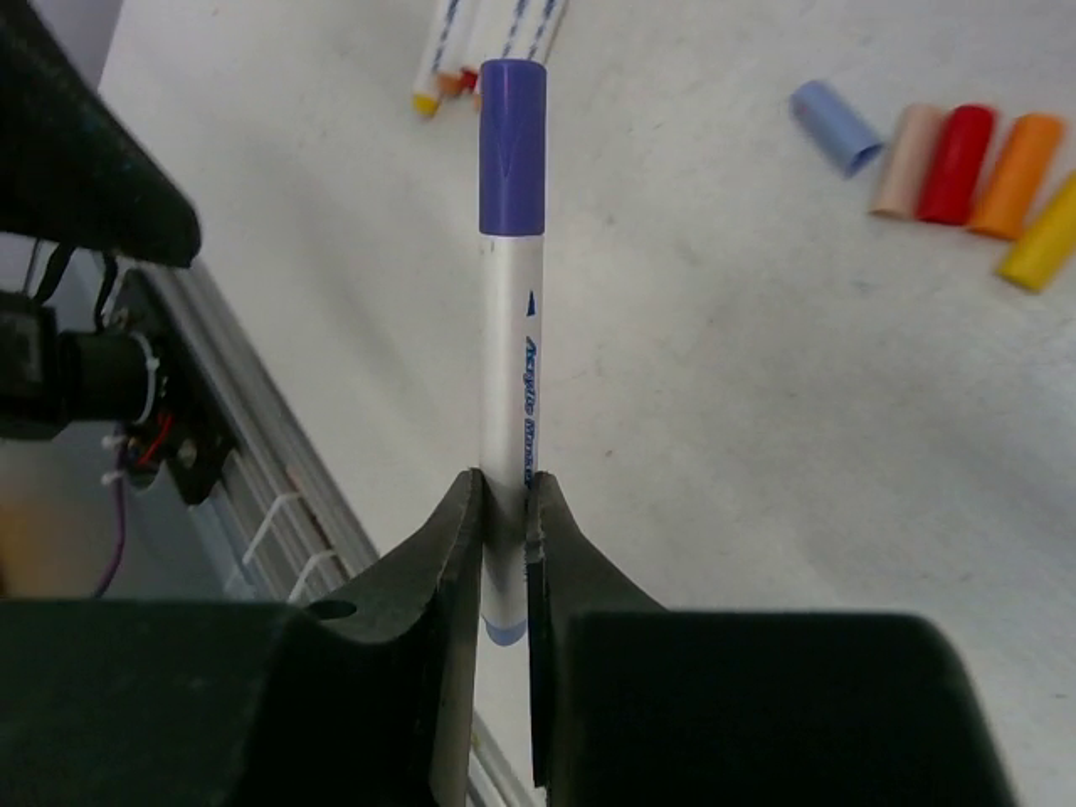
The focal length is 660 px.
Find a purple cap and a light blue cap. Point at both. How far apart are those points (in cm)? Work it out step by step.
Purple cap: pixel (513, 83), depth ≈ 11.4 cm
Light blue cap: pixel (831, 121), depth ≈ 19.8 cm
Offset in the image plane ≈ 9.8 cm
Depth offset = 19.8 - 11.4 = 8.4 cm
Distance = √(offset in the image plane² + depth offset²) = √(9.8² + 8.4²) = 12.9 cm
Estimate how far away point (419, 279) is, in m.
0.32
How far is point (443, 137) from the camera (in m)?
0.31
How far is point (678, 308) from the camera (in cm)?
23.8
